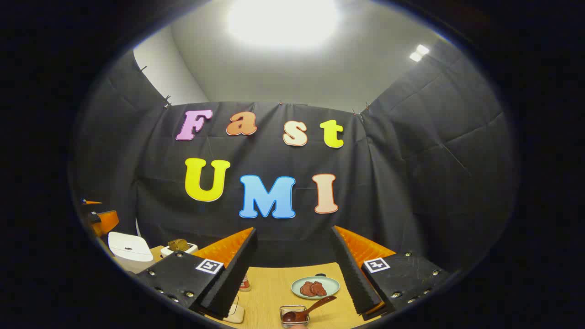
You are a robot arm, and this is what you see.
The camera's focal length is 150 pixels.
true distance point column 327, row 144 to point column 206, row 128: 37 in.
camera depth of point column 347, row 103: 90 in.
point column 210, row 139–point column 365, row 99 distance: 96 in.
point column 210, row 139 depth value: 37 in.
